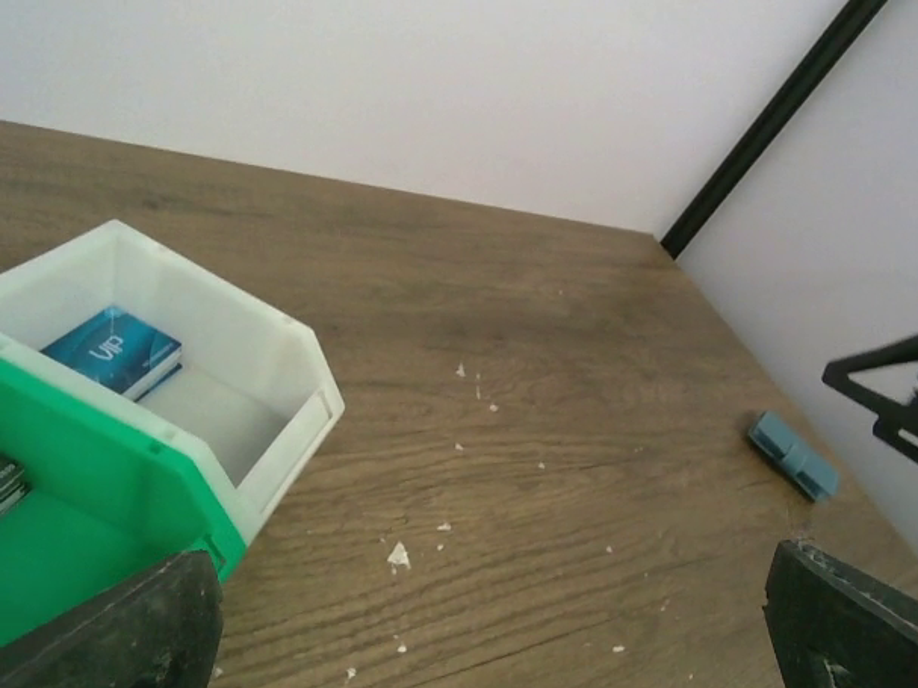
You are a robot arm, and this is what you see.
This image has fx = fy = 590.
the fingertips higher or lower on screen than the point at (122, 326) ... lower
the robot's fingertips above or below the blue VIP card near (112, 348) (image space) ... below
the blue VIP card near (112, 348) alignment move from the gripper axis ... left by 24 centimeters / down by 7 centimeters
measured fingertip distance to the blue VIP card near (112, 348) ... 37 centimeters
